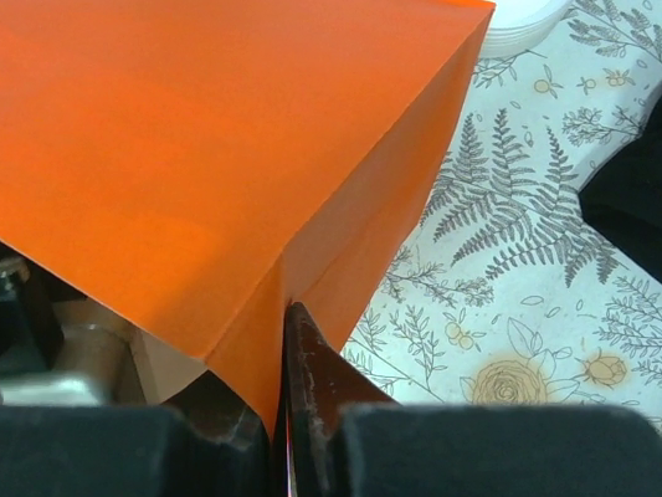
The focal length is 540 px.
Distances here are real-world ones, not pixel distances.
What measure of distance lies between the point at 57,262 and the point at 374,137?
0.07 m

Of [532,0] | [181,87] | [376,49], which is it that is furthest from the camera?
[532,0]

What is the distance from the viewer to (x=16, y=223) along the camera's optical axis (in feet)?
0.33

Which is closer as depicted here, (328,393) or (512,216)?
(328,393)

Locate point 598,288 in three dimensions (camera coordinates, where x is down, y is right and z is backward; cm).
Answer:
(2.4, 15.6, -32.7)

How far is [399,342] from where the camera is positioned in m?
0.34

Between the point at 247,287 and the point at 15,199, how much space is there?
0.05 metres

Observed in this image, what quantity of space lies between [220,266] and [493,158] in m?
0.28

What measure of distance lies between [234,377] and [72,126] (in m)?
0.07

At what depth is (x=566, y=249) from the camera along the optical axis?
33.2 centimetres

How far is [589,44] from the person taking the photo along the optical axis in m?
0.34

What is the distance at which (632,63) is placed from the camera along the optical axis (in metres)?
0.34

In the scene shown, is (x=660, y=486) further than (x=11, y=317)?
No

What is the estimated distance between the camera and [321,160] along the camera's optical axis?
0.12m

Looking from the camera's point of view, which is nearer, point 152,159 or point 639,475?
point 639,475

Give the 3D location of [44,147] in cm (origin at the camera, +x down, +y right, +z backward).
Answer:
(-2.2, -6.3, -11.3)

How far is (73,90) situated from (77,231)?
4.6 centimetres

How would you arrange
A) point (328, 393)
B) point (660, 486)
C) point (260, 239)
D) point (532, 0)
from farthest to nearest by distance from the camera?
point (532, 0), point (260, 239), point (328, 393), point (660, 486)

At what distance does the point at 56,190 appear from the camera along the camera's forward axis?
0.348 feet

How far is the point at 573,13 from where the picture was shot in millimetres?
344

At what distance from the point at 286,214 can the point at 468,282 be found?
9.78 inches

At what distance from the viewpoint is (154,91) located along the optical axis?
5.04 inches

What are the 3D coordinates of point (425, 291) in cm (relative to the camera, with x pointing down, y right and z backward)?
(2.7, 5.8, -34.0)
